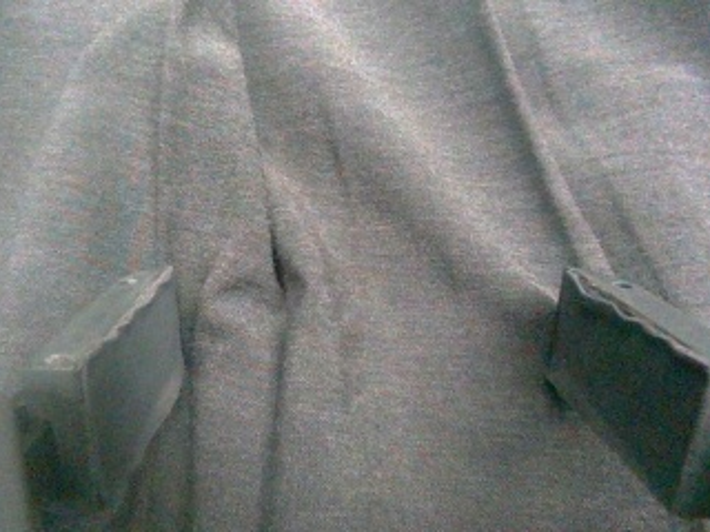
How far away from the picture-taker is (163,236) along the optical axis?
115 millimetres

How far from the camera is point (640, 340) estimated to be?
0.078 metres

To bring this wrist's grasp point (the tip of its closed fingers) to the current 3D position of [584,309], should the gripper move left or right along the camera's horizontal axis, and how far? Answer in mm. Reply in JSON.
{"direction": "right", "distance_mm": 40}

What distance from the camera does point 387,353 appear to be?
107 millimetres

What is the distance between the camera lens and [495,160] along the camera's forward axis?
0.135m

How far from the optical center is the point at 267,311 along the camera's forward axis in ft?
0.359

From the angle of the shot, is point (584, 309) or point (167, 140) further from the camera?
point (167, 140)

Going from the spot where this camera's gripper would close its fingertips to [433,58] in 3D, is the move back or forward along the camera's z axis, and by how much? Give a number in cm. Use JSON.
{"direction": "forward", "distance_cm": 4.1}

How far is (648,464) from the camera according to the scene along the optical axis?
0.076m

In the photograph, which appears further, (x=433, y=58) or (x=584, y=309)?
(x=433, y=58)

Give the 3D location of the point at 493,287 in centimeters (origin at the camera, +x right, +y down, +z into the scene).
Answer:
(3.2, 0.5, 11.4)

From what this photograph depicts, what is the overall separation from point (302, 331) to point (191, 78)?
0.265ft

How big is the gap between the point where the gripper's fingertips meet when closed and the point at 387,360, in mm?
16

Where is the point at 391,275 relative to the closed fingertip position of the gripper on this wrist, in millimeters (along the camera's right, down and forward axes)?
(7, -4, 5)

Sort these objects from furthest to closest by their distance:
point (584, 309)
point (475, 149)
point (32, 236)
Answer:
1. point (475, 149)
2. point (32, 236)
3. point (584, 309)

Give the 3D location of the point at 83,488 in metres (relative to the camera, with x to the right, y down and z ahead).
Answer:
(-0.037, 0.030, 0.063)

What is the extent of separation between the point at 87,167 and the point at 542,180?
117mm

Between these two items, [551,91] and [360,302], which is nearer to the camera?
[360,302]

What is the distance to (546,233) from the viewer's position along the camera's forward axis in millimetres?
123

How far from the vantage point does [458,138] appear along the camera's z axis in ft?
0.461

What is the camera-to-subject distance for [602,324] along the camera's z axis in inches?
3.40

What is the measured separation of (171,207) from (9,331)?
1.79 inches

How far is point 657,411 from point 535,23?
5.19 inches

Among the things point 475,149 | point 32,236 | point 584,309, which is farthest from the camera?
point 475,149

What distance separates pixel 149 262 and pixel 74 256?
0.060 ft

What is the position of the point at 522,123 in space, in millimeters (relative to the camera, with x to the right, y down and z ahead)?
(46, -40, 137)
